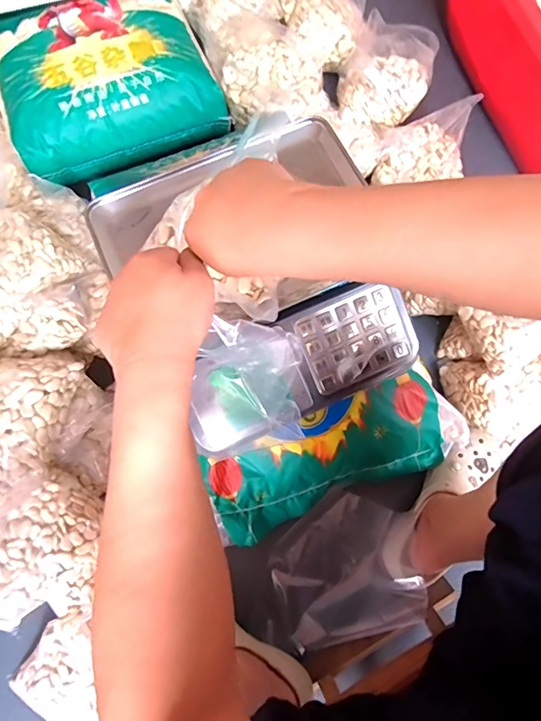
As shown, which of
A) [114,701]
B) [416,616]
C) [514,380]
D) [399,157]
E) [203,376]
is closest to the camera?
[114,701]

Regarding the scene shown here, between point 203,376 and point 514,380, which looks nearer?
point 203,376

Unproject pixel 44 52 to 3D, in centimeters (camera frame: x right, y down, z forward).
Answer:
(-37.6, -51.2, 75.0)

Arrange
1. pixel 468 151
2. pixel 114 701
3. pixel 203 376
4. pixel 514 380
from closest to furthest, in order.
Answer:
pixel 114 701, pixel 203 376, pixel 514 380, pixel 468 151

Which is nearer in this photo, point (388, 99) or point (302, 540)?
point (302, 540)

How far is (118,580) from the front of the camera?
0.243 metres

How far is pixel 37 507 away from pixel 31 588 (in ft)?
0.332

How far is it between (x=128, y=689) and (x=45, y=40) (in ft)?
3.083

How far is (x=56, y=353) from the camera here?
67.1cm

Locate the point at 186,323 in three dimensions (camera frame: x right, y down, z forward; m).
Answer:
(-0.056, -0.025, 0.298)

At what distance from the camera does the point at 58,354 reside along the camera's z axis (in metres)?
0.672

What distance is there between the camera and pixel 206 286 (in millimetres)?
323

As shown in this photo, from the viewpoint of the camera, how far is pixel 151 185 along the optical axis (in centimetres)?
56.7

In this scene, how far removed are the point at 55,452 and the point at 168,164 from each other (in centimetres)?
48.3

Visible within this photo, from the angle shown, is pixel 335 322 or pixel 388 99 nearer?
pixel 335 322

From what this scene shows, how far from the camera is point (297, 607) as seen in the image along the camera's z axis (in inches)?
26.30

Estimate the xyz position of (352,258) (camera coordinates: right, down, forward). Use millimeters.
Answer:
(50, -62, 268)

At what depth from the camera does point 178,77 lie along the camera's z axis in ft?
2.528

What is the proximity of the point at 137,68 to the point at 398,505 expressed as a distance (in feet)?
2.781

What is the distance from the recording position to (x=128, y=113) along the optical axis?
0.776m

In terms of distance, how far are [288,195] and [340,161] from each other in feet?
1.084

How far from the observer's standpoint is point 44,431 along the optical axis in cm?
59.2

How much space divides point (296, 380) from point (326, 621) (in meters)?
0.383
